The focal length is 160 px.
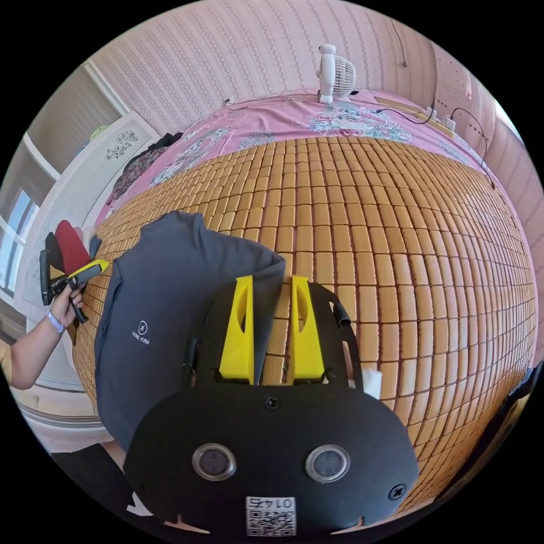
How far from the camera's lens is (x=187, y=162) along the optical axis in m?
0.393

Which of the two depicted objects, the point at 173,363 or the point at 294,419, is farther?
the point at 173,363

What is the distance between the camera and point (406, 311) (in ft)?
0.399

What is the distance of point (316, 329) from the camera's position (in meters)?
0.076

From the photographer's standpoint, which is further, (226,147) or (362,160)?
(226,147)

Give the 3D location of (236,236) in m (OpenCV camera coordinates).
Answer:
(-0.048, -0.054, 0.204)

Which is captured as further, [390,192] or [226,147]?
[226,147]

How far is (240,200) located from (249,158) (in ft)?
0.463

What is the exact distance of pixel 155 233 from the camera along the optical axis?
269 millimetres

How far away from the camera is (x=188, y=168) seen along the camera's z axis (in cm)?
36.7

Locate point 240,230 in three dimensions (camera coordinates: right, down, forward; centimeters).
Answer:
(-4.4, -6.3, 20.7)

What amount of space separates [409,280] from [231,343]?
0.176 m

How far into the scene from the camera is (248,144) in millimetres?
318

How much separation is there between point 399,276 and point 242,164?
337 millimetres

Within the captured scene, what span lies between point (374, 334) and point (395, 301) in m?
0.040

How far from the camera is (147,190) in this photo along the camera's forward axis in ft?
1.373

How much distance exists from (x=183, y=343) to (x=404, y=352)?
0.244 meters

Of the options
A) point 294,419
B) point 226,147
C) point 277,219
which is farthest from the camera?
point 226,147

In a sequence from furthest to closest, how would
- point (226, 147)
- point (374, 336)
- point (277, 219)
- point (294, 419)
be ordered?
point (226, 147) > point (277, 219) > point (374, 336) > point (294, 419)

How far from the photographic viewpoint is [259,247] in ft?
0.605

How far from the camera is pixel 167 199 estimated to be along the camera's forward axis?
0.320 meters

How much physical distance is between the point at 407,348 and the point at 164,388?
0.952 feet

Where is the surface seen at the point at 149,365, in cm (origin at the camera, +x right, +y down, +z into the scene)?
(-18.3, 13.2, 17.2)
